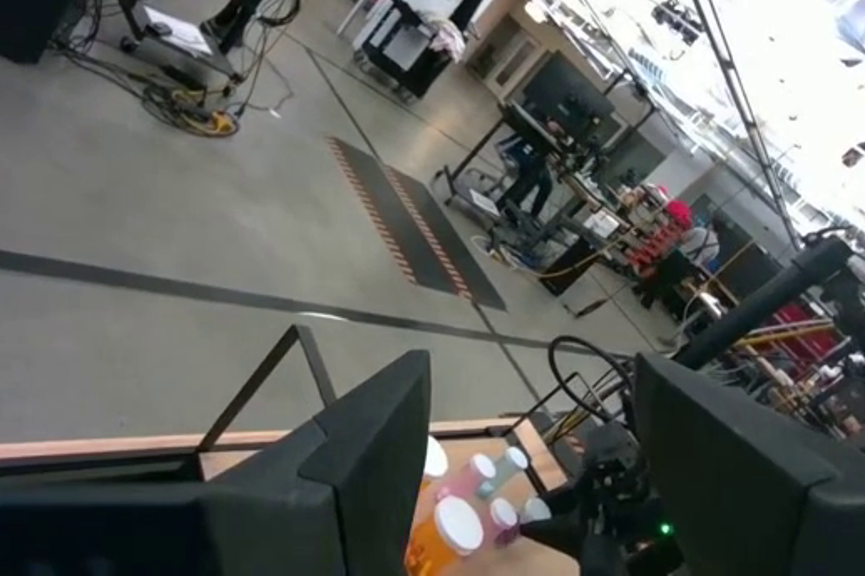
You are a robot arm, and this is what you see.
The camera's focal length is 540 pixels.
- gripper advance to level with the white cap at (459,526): 24 cm
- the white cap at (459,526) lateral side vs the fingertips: left
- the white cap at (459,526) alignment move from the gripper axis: left 3 cm, then down 27 cm
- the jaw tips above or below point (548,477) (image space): above
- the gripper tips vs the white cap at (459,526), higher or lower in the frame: higher
